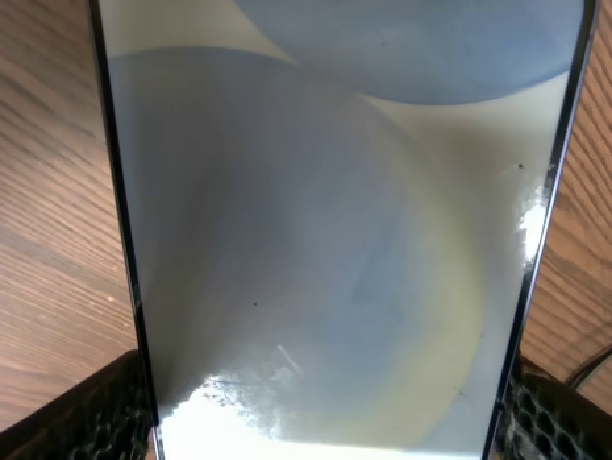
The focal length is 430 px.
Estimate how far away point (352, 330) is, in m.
0.08
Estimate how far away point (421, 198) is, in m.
0.07
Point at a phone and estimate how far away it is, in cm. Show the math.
Position in the image: (332, 211)
Edge pixels: (123, 222), (549, 222)
Size in the image = 549 − 123 = 426 px
Actual size ≈ 7.3 cm
Distance from the camera = focal length × actual size ÷ size in the image = 430 × 7.3 ÷ 426 = 7.4 cm
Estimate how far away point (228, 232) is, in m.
0.07
